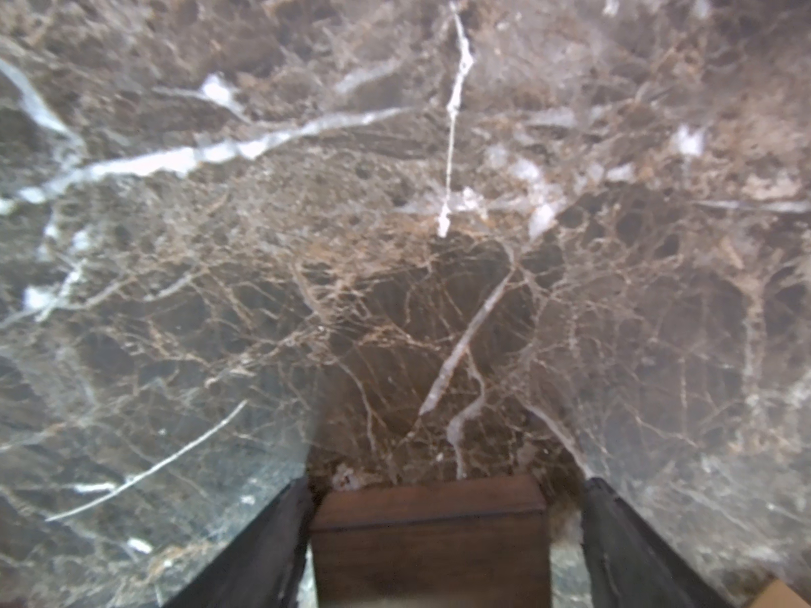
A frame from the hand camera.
Exercise: find the lateral displacement from the fingertips to the dark brown block at pixel <431, 546>.
Left by 0.4 cm
